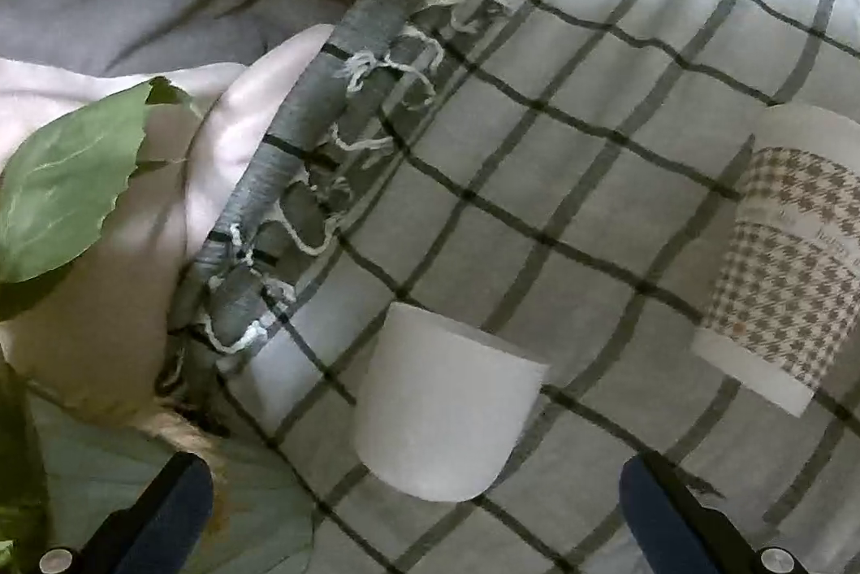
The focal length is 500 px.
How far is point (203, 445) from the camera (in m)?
0.196
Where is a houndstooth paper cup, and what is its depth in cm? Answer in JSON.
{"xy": [829, 197], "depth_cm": 11.2}
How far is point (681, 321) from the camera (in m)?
0.189
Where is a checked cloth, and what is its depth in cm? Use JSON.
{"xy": [513, 145], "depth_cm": 24.3}
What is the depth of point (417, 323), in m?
0.175
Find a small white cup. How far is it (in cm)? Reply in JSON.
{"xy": [446, 399], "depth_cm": 17.1}
